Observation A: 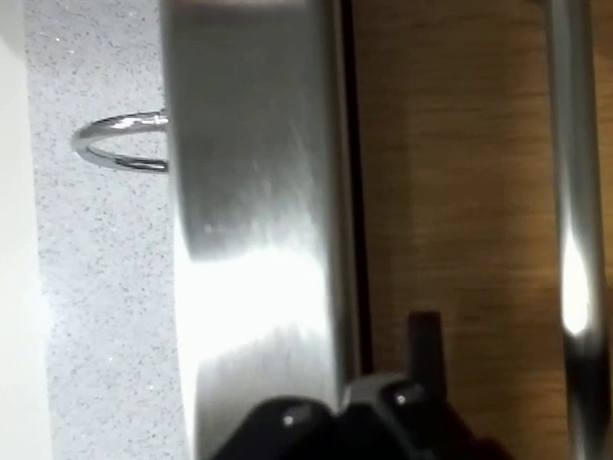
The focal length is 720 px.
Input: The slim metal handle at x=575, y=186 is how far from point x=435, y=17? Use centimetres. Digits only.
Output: 5.9
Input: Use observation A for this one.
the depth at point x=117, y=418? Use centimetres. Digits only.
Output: 96.6
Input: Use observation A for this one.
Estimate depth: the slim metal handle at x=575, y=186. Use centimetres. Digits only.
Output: 14.0
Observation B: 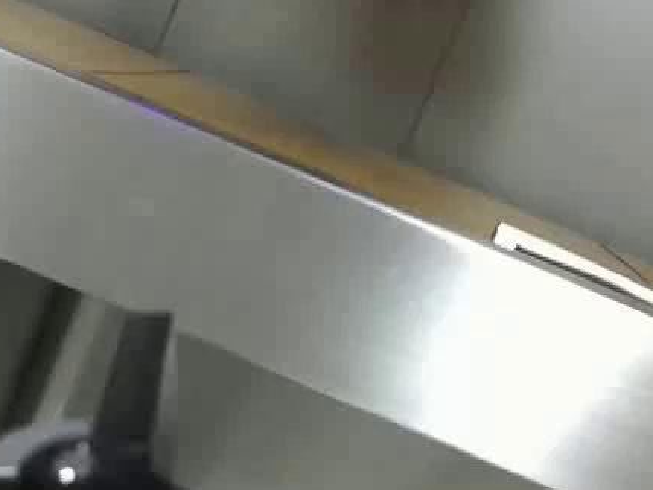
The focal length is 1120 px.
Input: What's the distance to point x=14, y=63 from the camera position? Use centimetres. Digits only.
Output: 42.9
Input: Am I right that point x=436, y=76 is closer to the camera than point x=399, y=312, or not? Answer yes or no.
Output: no
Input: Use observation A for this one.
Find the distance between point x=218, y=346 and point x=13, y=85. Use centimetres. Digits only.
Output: 92.5
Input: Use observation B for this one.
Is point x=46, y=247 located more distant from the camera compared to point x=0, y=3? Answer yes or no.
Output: no
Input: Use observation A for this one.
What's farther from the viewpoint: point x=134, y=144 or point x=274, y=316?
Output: point x=134, y=144
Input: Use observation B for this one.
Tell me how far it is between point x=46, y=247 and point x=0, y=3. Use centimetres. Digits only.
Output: 75.6
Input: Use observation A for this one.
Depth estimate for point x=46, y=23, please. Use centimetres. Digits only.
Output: 98.2
